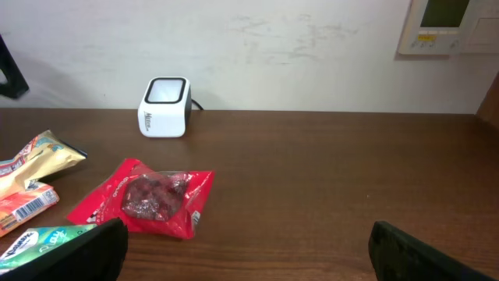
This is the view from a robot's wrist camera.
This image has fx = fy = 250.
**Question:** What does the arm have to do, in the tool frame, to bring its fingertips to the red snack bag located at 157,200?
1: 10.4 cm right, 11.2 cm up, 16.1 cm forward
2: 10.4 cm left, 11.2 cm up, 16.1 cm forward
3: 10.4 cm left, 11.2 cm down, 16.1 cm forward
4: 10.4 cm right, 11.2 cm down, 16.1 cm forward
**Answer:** 3

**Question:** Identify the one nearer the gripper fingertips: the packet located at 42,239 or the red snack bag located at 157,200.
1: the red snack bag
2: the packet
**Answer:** 1

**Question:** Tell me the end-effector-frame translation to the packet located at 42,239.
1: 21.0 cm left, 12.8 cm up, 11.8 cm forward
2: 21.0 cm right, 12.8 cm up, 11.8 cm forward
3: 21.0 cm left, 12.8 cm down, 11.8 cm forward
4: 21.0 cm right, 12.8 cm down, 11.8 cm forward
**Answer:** 3

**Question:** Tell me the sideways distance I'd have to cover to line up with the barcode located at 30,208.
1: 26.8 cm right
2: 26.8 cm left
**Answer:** 2

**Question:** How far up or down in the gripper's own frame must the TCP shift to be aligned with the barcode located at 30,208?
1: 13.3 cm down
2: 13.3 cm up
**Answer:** 1

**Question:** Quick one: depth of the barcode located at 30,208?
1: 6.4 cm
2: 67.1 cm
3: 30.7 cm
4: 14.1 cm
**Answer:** 3

